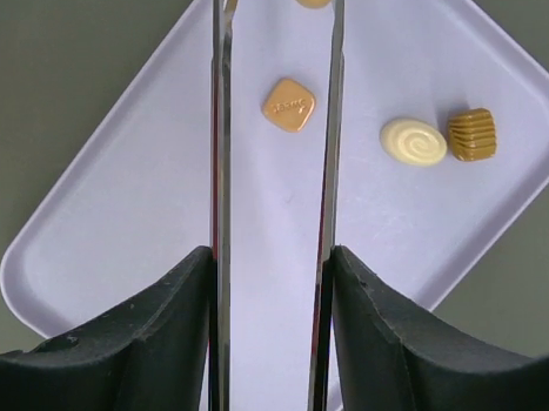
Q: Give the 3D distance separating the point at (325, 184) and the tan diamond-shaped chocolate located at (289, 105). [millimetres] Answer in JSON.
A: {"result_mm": 53}
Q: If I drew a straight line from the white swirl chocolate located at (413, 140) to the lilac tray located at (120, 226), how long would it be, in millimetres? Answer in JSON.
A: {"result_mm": 181}
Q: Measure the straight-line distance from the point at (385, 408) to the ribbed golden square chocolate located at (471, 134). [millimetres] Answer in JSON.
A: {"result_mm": 211}
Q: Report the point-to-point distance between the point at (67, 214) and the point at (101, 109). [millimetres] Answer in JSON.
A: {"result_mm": 66}
